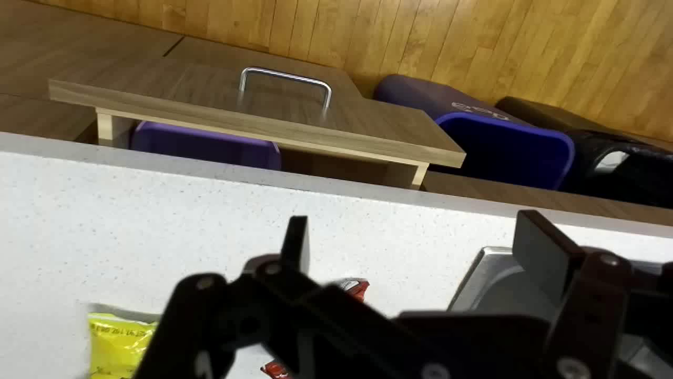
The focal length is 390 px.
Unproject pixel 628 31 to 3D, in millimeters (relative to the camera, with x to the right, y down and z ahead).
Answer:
(866, -474, 1156)

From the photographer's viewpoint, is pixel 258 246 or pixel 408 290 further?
pixel 408 290

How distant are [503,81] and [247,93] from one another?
986 mm

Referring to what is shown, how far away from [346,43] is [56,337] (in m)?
0.92

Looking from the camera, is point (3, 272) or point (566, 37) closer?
point (3, 272)

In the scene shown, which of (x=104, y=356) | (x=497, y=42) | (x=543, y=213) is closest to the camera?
(x=104, y=356)

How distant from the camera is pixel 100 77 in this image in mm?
382

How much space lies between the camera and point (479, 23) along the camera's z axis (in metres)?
1.09

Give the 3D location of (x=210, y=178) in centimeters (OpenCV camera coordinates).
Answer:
(-12.3, -1.0, 36.8)

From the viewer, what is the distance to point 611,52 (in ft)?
3.88

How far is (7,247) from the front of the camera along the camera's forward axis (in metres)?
0.37

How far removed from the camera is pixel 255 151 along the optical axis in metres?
0.51

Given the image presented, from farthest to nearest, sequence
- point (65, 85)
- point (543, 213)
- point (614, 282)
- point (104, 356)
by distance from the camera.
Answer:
point (543, 213) > point (104, 356) > point (65, 85) > point (614, 282)

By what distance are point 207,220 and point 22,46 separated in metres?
0.51

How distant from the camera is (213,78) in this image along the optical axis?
45.5 cm

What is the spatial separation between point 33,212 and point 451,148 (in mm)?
431

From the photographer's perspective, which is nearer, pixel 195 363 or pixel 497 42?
pixel 195 363

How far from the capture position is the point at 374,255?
0.45 meters

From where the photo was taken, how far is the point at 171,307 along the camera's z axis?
9.9 cm

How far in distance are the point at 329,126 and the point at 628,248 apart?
43.3 centimetres

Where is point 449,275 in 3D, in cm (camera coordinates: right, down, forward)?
(14.0, 10.8, 49.0)

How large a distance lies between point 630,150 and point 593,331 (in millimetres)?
1068

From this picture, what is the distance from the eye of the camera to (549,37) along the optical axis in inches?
44.66
